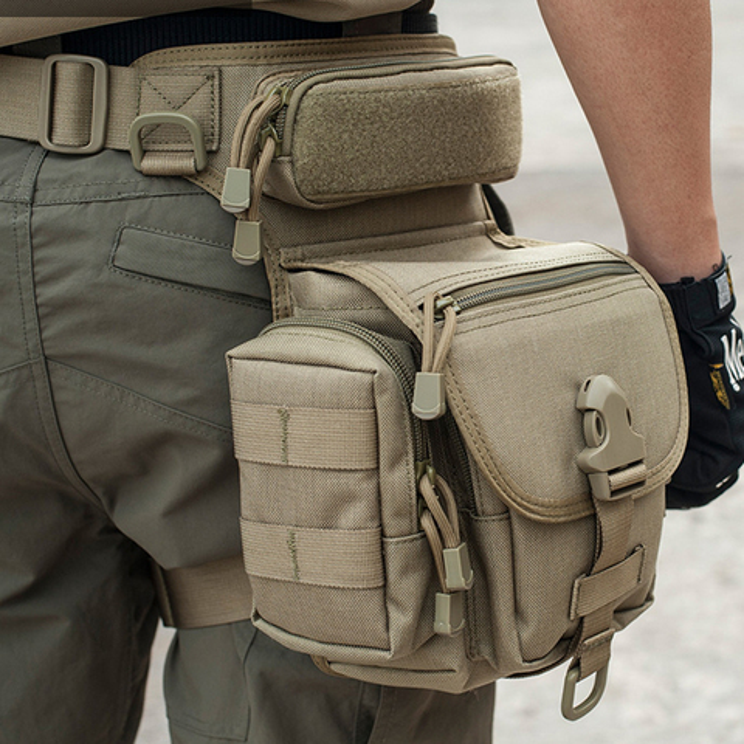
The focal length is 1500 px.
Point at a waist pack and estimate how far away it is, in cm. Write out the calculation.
Position in the image: (436, 389)
Endpoints: (352, 64), (566, 715)
Size in the image = √((566 - 352)² + (715 - 64)²) = 685 px
Real size ≈ 31.2 cm
Depth = focal length × real size / size in the image = 1500 × 31.2 / 685 = 68.3 cm
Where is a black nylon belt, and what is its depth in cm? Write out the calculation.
Position in the image: (216, 33)
Endpoints: (61, 42), (436, 17)
Size in the image = √((436 - 61)² + (42 - 17)²) = 376 px
Real size ≈ 17.5 cm
Depth = focal length × real size / size in the image = 1500 × 17.5 / 376 = 69.8 cm
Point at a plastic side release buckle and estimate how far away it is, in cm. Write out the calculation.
Position in the image: (609, 439)
Endpoints: (599, 375), (619, 496)
Size in the image = √((619 - 599)² + (496 - 375)²) = 123 px
Real size ≈ 5.6 cm
Depth = focal length × real size / size in the image = 1500 × 5.6 / 123 = 68.3 cm
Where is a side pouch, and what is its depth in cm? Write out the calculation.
Position in the image: (330, 490)
Endpoints: (309, 320), (352, 661)
Size in the image = √((352 - 309)² + (661 - 320)²) = 344 px
Real size ≈ 15.3 cm
Depth = focal length × real size / size in the image = 1500 × 15.3 / 344 = 66.7 cm
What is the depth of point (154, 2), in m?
0.671
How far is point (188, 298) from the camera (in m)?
0.693
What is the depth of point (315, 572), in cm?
67.3
